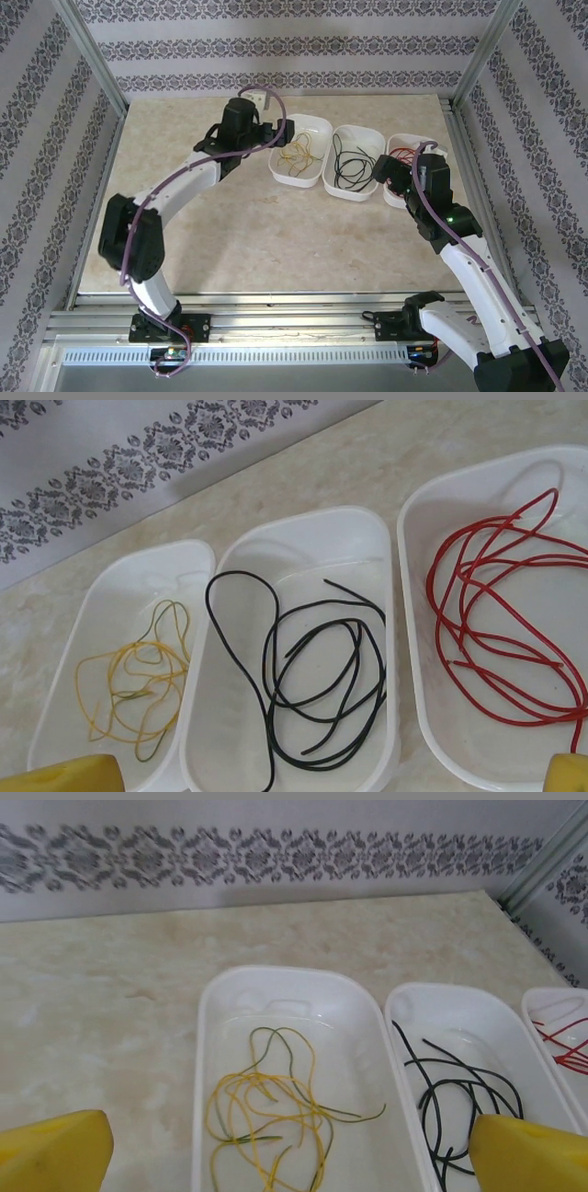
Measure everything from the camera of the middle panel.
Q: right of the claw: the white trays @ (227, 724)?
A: No.
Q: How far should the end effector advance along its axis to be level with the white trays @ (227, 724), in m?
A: Estimated 0.216 m.
